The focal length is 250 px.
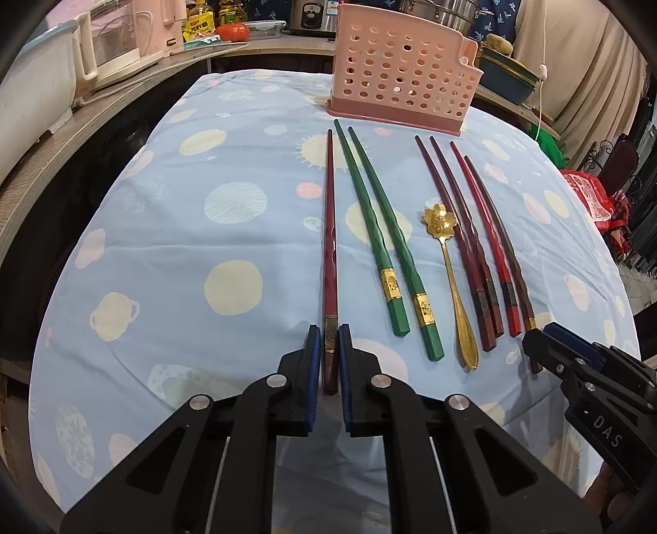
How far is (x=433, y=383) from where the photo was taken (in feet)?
0.381

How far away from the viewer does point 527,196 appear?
0.227 meters

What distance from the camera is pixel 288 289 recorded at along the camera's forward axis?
0.139 m

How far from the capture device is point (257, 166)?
0.198m

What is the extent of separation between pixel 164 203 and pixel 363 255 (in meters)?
0.161

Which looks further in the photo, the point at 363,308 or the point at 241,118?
the point at 241,118

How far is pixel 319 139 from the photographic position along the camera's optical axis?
0.749 feet

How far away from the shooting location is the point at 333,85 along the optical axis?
0.798 feet

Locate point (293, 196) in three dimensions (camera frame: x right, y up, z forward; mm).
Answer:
(-26, 51, 180)

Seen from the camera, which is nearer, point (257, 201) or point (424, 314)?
point (424, 314)

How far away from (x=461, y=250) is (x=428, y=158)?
0.380 feet

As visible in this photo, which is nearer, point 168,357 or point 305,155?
point 168,357

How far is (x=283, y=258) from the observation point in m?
0.150

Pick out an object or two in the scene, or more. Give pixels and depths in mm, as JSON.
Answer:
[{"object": "pink perforated utensil basket", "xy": [404, 78], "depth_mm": 221}, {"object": "gold flower spoon", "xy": [450, 279], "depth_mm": 153}]

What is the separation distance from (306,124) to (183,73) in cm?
37.7

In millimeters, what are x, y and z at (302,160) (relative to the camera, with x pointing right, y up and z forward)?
(-23, 93, 207)

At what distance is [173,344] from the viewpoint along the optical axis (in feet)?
0.373

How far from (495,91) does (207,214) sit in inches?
34.98
